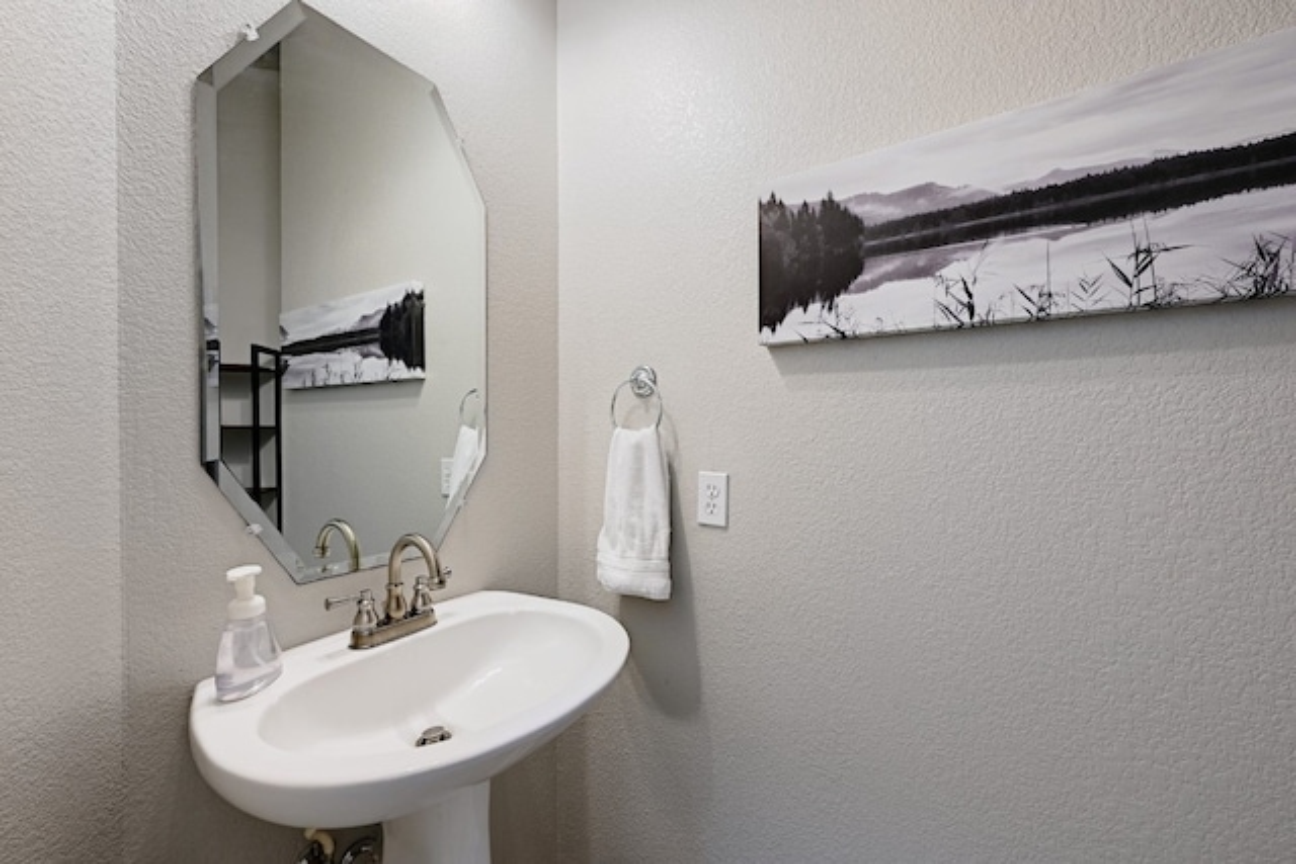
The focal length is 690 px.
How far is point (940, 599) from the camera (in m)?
1.022
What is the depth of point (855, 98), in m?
1.076
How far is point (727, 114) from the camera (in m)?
1.201
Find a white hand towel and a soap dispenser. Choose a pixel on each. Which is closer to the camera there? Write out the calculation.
White hand towel: at (636, 516), depth ≈ 125.6 cm
Soap dispenser: at (246, 640), depth ≈ 87.3 cm
Compare the depths: 87.3 < 125.6
Closer to the camera: soap dispenser
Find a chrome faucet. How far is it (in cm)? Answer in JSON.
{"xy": [395, 597], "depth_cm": 105.9}
